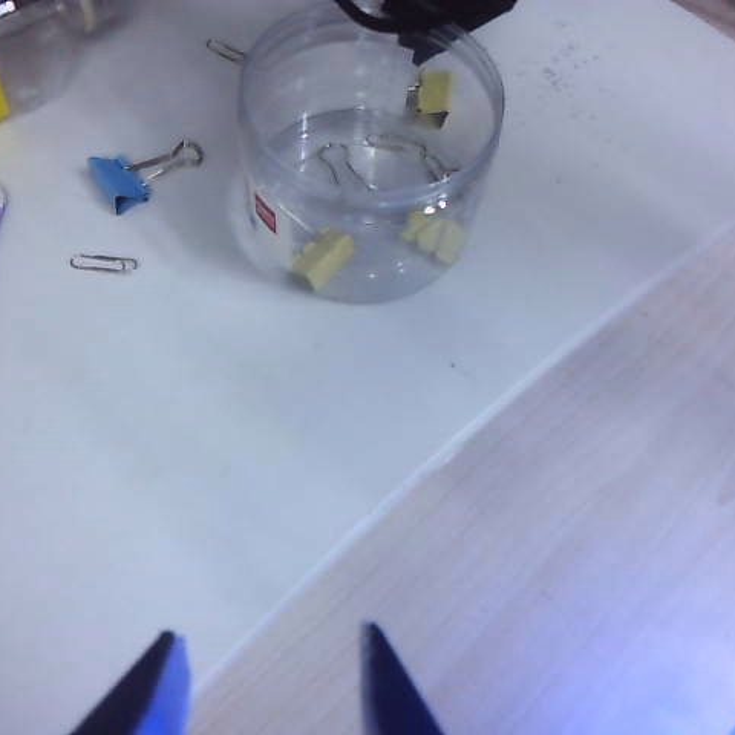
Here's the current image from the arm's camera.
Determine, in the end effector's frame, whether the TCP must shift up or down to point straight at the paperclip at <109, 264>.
down
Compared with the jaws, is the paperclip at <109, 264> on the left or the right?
left
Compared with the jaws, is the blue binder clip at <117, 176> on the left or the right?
left
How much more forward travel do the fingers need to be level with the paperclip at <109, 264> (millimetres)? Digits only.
213
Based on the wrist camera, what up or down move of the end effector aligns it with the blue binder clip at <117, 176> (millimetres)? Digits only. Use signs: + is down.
-5
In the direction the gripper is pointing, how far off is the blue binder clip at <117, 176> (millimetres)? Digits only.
242
